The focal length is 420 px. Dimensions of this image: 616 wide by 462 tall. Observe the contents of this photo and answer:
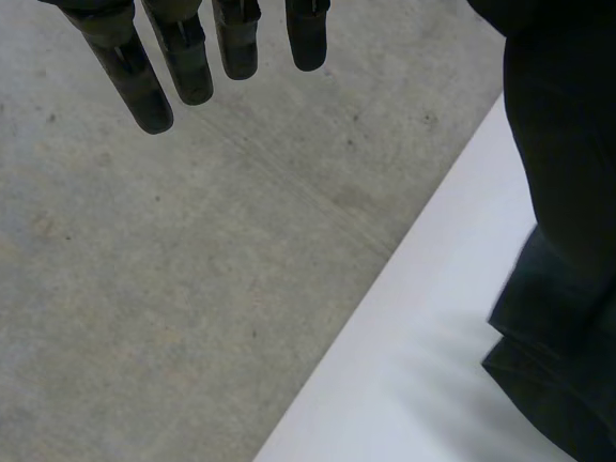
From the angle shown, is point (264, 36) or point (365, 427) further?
point (264, 36)

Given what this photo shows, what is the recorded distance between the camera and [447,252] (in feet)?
1.494

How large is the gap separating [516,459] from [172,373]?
1.512 ft

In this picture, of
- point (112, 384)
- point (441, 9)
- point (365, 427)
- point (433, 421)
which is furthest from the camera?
point (441, 9)

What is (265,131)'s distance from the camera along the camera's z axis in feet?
1.995

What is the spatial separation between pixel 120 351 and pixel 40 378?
9.9 cm

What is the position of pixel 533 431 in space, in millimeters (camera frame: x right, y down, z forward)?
(120, 107, 219)

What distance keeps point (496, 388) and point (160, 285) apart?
44.5 cm

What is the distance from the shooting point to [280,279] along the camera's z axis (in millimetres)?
601

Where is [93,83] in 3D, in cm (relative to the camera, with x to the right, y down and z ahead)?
(-29.0, -19.9, 57.0)

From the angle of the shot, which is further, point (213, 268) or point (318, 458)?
point (213, 268)

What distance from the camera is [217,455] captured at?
57.3cm

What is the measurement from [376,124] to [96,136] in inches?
15.63

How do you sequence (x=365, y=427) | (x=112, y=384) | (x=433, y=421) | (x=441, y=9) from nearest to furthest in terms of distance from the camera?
1. (x=433, y=421)
2. (x=365, y=427)
3. (x=112, y=384)
4. (x=441, y=9)

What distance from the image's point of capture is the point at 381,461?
0.317 m

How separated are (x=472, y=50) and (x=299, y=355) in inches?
21.89

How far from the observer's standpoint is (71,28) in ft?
1.867

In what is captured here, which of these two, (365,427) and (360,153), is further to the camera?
(360,153)

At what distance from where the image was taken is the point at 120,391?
1.825ft

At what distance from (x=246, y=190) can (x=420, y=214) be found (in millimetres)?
265

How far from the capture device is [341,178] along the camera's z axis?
62.4 cm

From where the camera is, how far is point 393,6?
0.654 metres

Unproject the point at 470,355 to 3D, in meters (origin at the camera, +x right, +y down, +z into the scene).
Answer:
(0.119, 0.092, 0.305)
